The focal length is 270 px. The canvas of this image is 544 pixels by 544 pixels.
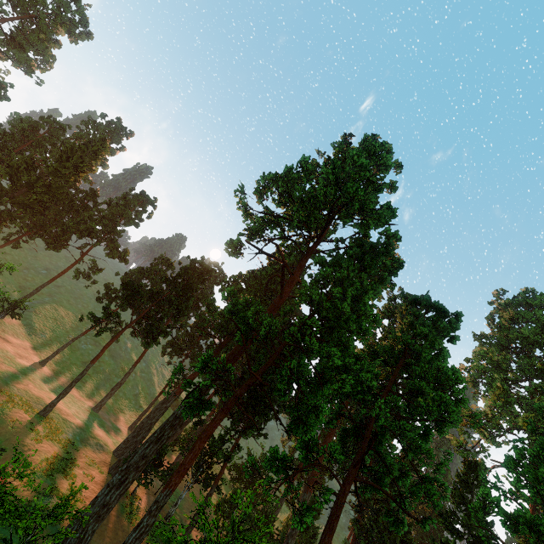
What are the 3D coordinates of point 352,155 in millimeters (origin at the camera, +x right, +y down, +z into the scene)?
(6797, -9818, 23016)

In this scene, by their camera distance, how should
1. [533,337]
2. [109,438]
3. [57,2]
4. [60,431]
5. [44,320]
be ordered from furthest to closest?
[57,2] → [44,320] → [533,337] → [109,438] → [60,431]

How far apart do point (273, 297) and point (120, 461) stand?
83.1 feet

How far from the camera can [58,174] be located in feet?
149

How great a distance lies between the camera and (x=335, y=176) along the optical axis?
23.8m

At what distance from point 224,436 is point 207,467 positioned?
6148 millimetres

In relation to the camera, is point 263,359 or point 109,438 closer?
point 263,359

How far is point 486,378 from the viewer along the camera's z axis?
4400 centimetres

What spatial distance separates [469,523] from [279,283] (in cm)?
3309

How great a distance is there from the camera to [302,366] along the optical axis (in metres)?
19.1

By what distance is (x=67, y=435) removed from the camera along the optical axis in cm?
2834

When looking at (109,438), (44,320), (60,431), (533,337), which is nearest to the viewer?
(60,431)

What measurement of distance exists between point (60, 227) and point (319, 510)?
58331mm

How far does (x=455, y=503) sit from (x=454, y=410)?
24.8m

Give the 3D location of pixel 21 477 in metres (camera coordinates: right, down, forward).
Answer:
(-11.36, 9.32, 12.34)

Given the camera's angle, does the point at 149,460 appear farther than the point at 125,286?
No

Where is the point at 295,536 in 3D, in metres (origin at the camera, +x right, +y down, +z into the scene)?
(2.31, 26.12, 26.83)

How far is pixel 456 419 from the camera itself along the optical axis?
16.0 metres

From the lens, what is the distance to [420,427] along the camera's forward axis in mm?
17219

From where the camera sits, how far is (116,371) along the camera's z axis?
55.7 meters

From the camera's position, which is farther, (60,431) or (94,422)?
(94,422)

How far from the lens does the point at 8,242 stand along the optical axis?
4331 centimetres

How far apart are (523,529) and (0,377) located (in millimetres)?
42078
